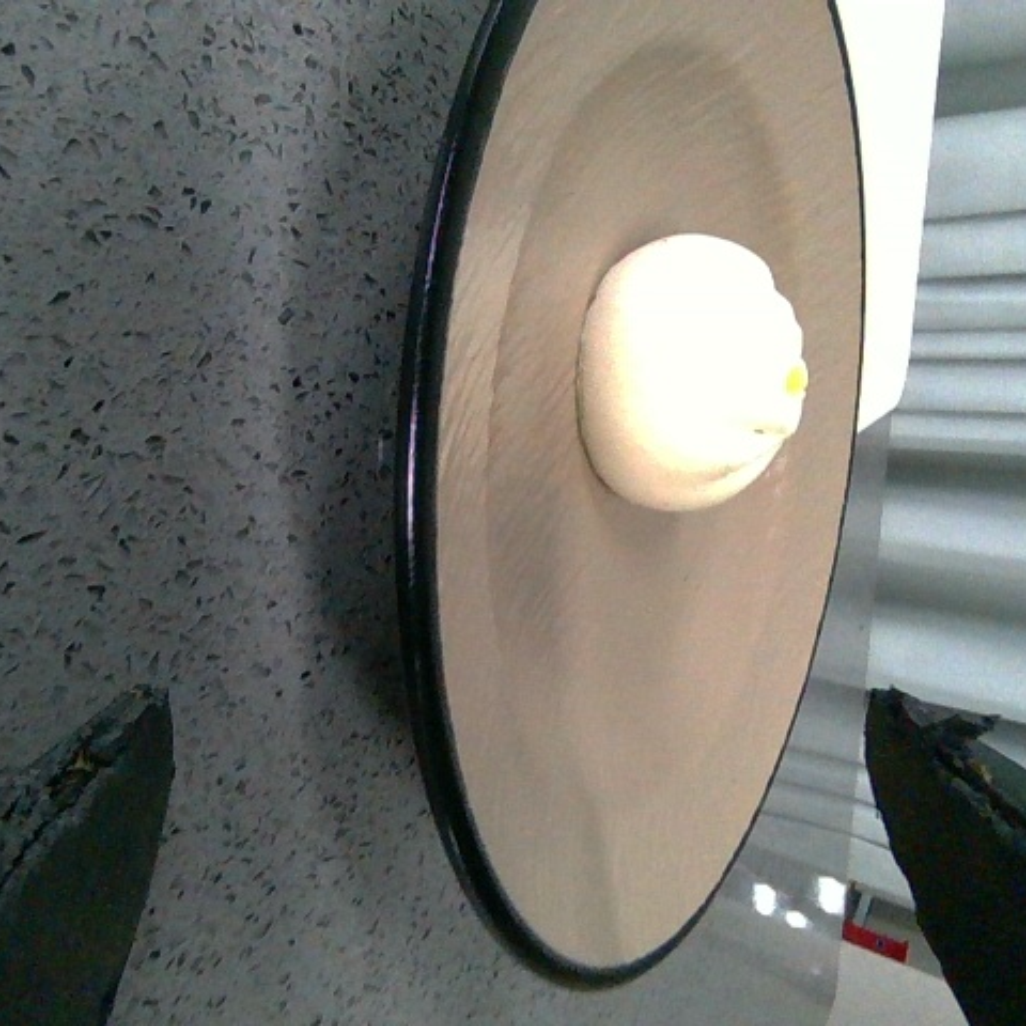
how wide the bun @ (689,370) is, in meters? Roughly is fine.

It measures about 0.04 meters.

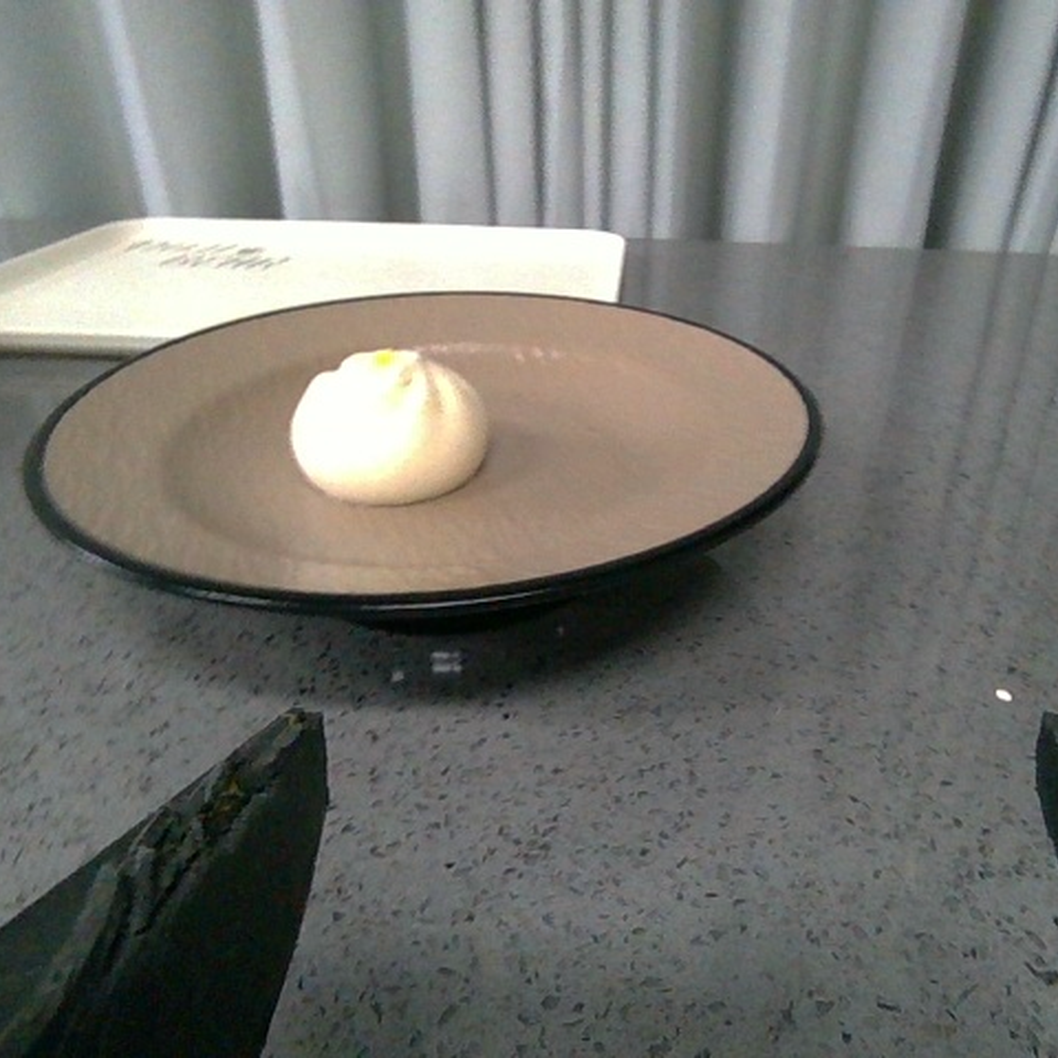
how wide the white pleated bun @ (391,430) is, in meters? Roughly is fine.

It measures about 0.06 meters.

